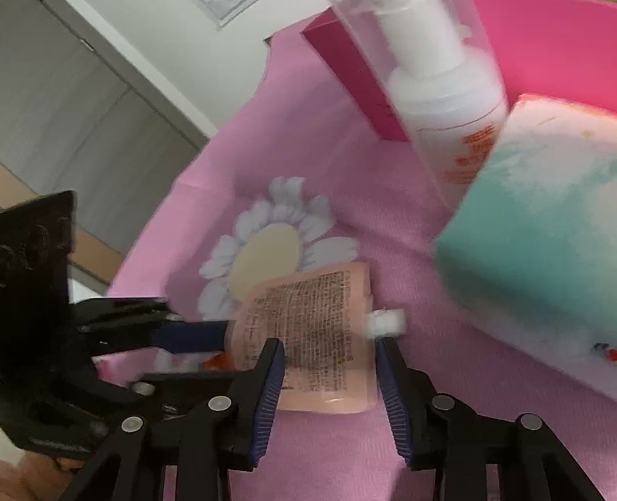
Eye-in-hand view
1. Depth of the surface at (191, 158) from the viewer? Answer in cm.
It's about 130.9 cm away.
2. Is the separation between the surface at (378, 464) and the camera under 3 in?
no
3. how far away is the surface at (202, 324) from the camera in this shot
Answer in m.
Roughly 0.156 m from the viewpoint.
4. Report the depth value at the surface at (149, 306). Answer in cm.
The camera is 17.3 cm from the surface at (149, 306).
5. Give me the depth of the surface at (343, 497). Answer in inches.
Close to 3.7 in.
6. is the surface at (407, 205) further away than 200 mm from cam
no
